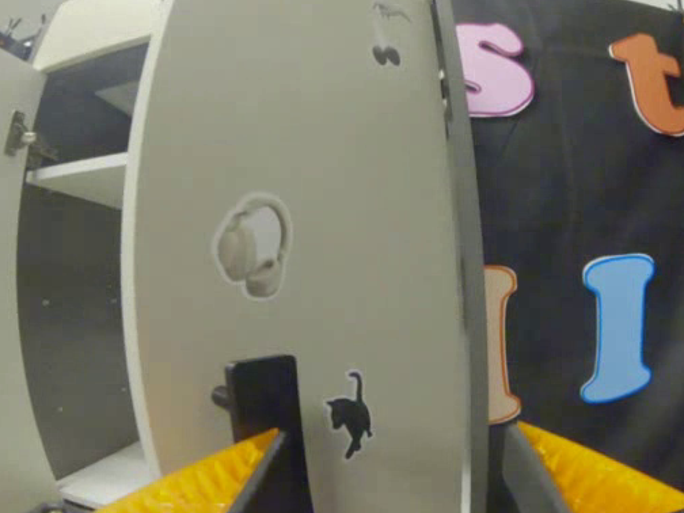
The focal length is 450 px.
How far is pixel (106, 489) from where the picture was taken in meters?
Looks like 0.445 m.
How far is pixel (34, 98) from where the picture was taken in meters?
Looks like 0.411 m.
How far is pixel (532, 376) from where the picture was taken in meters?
Looks like 0.695 m.
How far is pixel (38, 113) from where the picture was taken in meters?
Looks like 0.426 m.
